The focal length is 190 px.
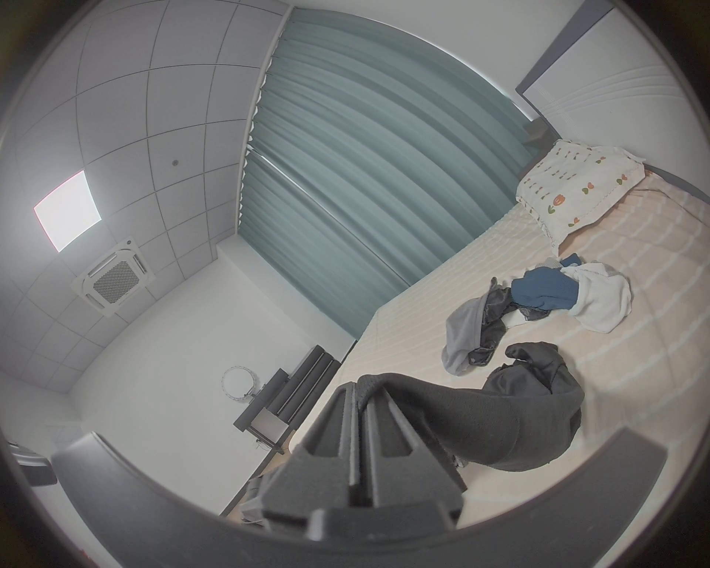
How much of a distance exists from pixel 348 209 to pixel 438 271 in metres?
1.030

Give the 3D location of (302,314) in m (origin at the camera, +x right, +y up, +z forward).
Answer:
(-0.837, -0.478, 3.002)

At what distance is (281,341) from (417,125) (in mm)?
3191

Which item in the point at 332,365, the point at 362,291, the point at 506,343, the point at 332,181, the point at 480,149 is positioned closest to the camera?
the point at 506,343

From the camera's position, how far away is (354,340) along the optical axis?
3208 mm

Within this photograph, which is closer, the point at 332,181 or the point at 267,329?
the point at 332,181

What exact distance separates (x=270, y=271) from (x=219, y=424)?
2487 millimetres

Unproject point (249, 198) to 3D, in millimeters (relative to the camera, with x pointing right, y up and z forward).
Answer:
(-1510, 1236, 2411)

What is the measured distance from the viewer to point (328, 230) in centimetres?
206.8

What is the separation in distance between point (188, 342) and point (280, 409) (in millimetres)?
1701

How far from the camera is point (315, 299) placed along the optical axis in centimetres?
305.0

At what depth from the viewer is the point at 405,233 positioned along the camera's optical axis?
5.425 feet

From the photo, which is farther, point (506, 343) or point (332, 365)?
point (332, 365)

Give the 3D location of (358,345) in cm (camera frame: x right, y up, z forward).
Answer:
(3.5, -50.8, 155.0)

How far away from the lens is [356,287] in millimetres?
2391

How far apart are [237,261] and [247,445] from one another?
2.809m

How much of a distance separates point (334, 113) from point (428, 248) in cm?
144.4

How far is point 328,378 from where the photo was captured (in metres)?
2.669

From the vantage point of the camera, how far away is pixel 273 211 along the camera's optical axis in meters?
2.322

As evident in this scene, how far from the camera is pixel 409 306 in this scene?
4.120ft

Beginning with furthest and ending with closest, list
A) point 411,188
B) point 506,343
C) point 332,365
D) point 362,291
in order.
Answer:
point 332,365, point 362,291, point 411,188, point 506,343

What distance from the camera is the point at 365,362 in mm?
1176

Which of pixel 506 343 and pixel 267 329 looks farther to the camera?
pixel 267 329
